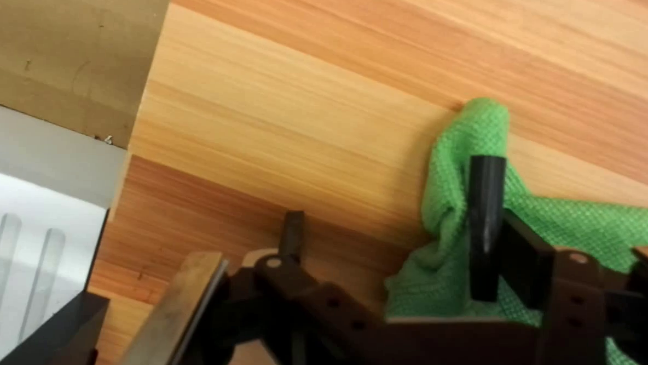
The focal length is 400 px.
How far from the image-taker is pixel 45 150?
0.687ft

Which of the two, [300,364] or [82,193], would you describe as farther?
[82,193]

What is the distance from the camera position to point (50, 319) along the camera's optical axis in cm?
15.6

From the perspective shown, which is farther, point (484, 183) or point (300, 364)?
point (484, 183)

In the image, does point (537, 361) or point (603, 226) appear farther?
point (603, 226)

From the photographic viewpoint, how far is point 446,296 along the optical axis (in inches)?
6.14

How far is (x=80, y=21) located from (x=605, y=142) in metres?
0.29

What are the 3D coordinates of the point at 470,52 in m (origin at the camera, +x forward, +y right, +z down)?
(0.156, 0.058, -0.051)

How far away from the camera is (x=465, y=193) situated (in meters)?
0.15

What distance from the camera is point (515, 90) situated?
0.522ft

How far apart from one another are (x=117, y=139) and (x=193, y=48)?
143mm

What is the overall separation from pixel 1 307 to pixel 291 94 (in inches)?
6.16

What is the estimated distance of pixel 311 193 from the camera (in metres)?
0.17

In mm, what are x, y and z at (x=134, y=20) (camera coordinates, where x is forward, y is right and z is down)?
(246, -114, -98)

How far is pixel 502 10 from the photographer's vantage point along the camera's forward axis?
0.15 meters

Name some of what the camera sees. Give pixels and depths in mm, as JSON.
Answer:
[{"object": "towel", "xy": [612, 222], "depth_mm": 159}]

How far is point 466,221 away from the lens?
0.15 m
